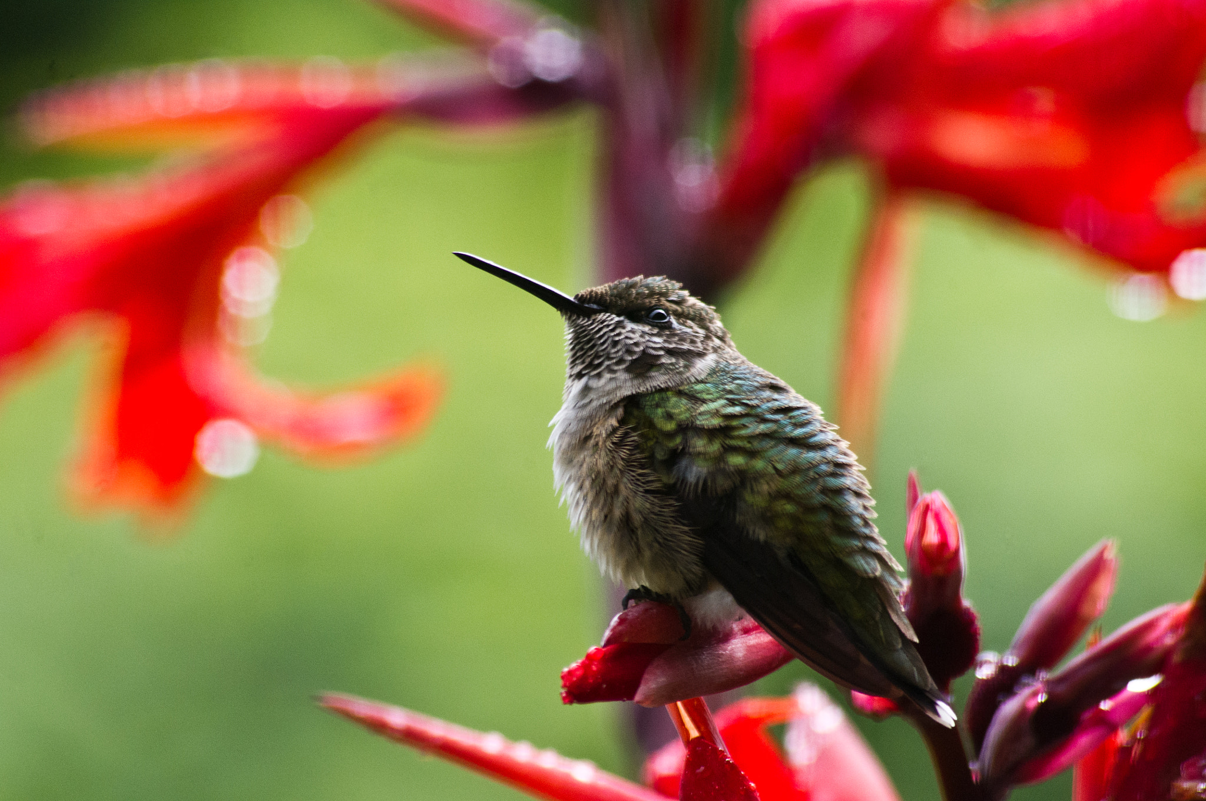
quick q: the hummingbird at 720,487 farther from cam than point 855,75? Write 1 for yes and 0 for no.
0
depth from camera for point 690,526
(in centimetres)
25.8 centimetres
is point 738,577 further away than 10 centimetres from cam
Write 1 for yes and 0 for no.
1
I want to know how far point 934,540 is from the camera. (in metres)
0.248 metres
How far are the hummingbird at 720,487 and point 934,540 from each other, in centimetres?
2.8 centimetres
